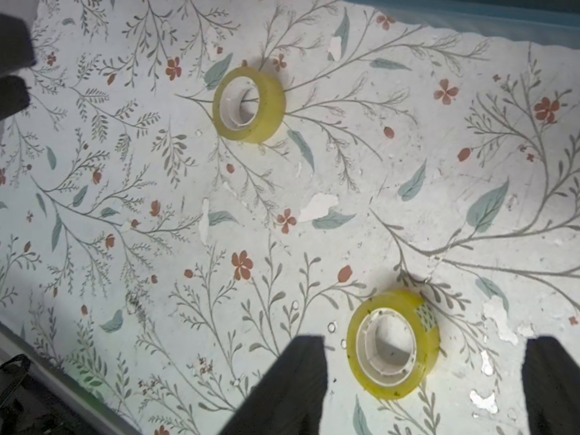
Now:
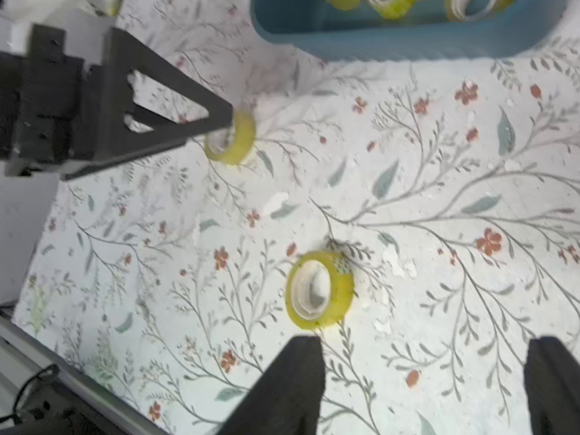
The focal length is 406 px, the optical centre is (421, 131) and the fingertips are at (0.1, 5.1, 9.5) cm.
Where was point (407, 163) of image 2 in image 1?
[523, 189]
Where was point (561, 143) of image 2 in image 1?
out of view
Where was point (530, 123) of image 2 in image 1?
out of view
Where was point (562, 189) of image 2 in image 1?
out of view
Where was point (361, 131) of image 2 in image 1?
[449, 129]
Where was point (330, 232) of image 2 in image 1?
[403, 262]
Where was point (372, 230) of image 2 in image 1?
[467, 272]
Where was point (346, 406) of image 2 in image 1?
out of view
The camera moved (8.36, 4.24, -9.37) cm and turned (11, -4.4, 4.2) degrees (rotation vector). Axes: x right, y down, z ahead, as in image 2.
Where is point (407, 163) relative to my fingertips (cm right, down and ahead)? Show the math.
Match in image 1: (523, 189)
Lens distortion: small
Corrected for the turn = (523, 189) rotated by (-11, 4.4, -4.2) degrees = (570, 265)
Shift in x = 570 − 407 = 163 px
Pixels from centre = 570 − 421 = 149 px
Depth = (focal length × move right − pixels from centre × move ahead) ÷ shift = (406 × 8.36 − 149 × (-9.37)) ÷ 163 = (3394.16 − (-1396.13)) ÷ 163 = 4790.29 ÷ 163 = 29.4 cm
Right of the camera = (x − centre x) × depth ÷ focal length = (407 − 421) × 29.4 ÷ 406 = -1.0 cm
Down from the camera = (y − centre y) × depth ÷ focal length = (163 − 131) × 29.4 ÷ 406 = 2.3 cm
From the fingertips = (right, down, depth) − fingertips = (-1.0, 2.3, 29.4) − (0.1, 5.1, 9.5) = (-1.1, -2.8, 19.9) cm
Between the fingers? no
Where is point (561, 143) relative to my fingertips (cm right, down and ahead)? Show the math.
Match in image 1: out of view, so can't triangulate
Depth by eye ≈ 24.8 cm
Right of the camera = (x − centre x) × depth ÷ focal length = (561 − 421) × 24.8 ÷ 406 = 8.6 cm
Down from the camera = (y − centre y) × depth ÷ focal length = (143 − 131) × 24.8 ÷ 406 = 0.7 cm
From the fingertips = (right, down, depth) − fingertips = (8.6, 0.7, 24.8) − (0.1, 5.1, 9.5) = (8.5, -4.4, 15.3) cm
Between the fingers? no
